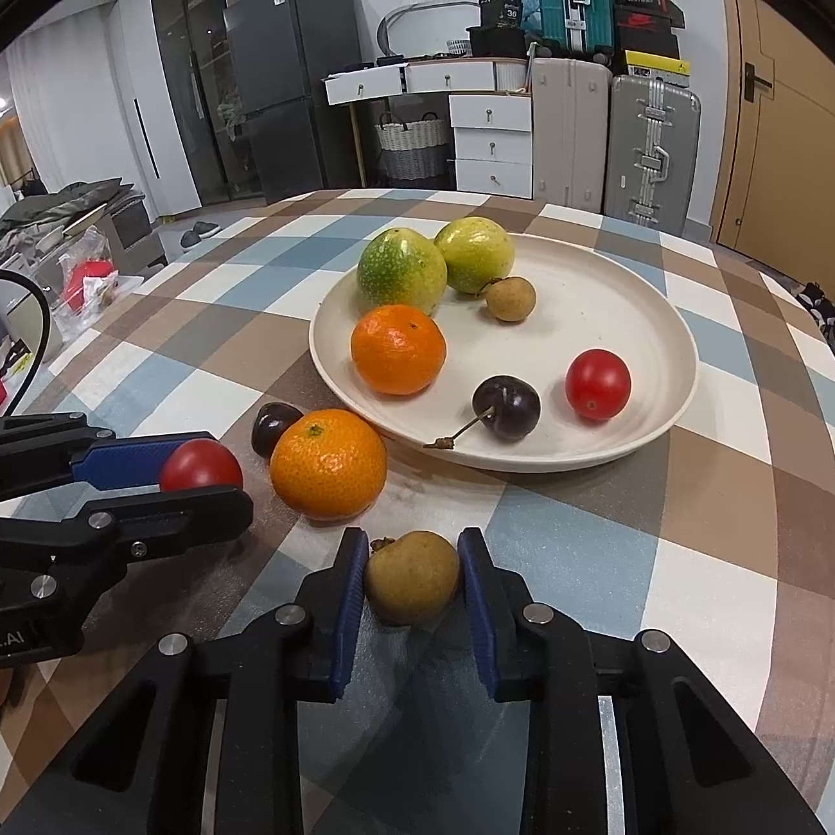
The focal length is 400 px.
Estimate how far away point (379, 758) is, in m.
0.09
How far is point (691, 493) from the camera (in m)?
0.14
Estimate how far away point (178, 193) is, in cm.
216.0
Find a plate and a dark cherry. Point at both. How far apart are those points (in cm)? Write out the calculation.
Plate: pixel (593, 302), depth ≈ 21.7 cm
Dark cherry: pixel (276, 419), depth ≈ 15.0 cm
Gap across the image ≈ 18.5 cm
Depth gap = 21.7 - 15.0 = 6.7 cm
Straight-line distance = sqrt(gap across the image^2 + depth gap^2) = sqrt(18.5^2 + 6.7^2) = 19.7 cm
